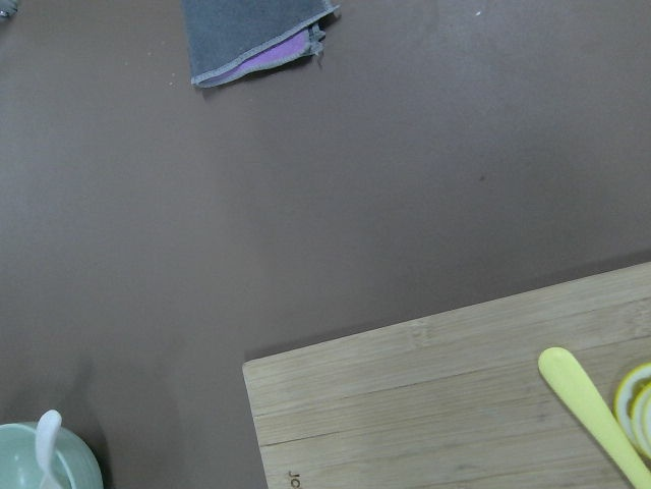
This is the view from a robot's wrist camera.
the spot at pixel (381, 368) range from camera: 337 millimetres
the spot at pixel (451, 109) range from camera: 351 millimetres
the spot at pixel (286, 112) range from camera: 392 millimetres
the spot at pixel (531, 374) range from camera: 306 millimetres
